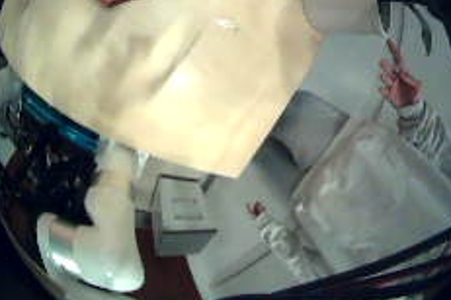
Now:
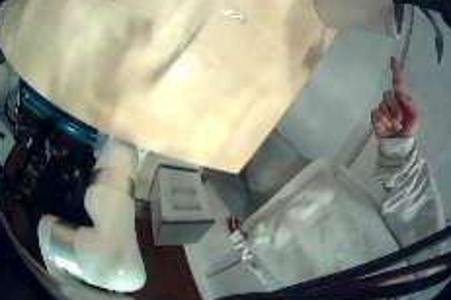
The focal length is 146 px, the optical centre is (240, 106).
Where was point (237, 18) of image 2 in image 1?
[230, 27]
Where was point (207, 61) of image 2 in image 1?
[204, 69]
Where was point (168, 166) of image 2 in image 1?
[168, 176]
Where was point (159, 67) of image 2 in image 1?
[157, 76]
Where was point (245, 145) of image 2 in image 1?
[243, 149]
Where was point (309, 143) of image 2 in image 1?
[307, 146]
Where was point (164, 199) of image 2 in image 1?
[165, 209]
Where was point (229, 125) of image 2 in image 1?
[227, 130]
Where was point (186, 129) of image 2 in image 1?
[185, 135]
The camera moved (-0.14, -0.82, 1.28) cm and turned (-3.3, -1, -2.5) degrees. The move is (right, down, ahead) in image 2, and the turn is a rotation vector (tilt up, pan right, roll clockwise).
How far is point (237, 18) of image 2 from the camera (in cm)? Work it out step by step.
Match in image 1: (230, 27)
Lens distortion: too large to triangulate
Depth ≈ 26.7 cm
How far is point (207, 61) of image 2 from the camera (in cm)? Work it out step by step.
Match in image 1: (204, 69)
Lens distortion: small
With the camera's turn undone = (204, 69) rotated by (3.3, 1, 2.5) degrees = (208, 59)
Shift in y = 59 - 61 = -2 px, too small to triangulate
Depth ≈ 28.1 cm
